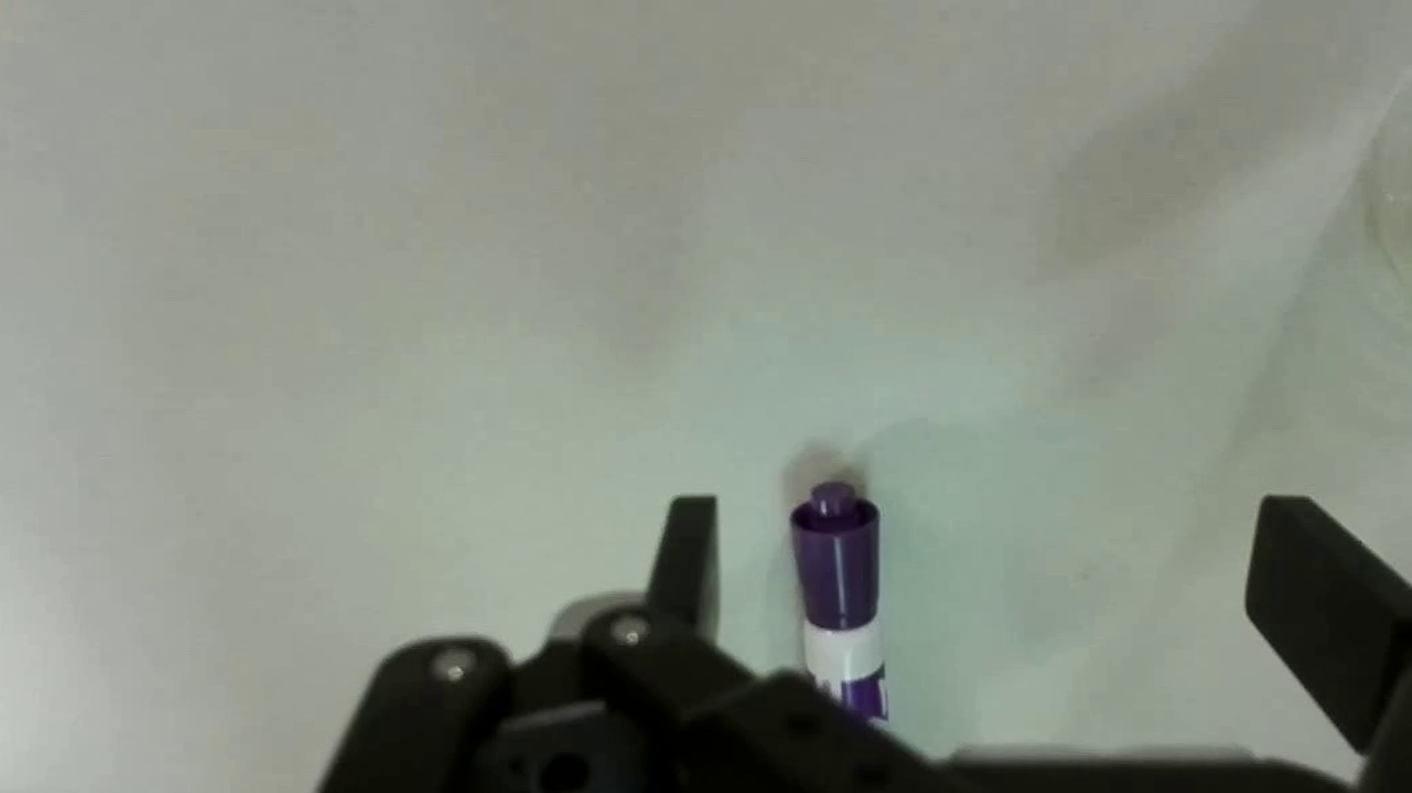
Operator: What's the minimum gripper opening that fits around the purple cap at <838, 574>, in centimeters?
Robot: around 1.7 centimeters
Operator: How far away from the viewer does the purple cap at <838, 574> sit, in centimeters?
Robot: around 19.9 centimeters
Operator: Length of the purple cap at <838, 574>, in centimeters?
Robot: around 3.0 centimeters
